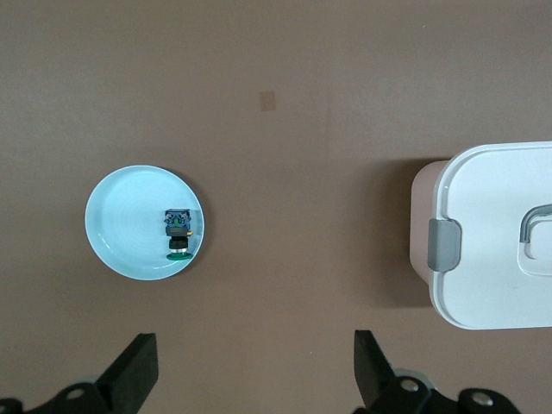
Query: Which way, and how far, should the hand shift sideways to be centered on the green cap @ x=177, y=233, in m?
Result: 0.146 left
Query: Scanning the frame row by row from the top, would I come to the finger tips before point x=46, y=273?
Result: no
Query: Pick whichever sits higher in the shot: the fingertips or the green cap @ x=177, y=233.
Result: the green cap @ x=177, y=233
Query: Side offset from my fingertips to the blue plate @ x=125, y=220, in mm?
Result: 236 left
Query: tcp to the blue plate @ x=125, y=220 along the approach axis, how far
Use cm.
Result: 37.1
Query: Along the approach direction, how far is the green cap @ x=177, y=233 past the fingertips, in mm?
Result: 349
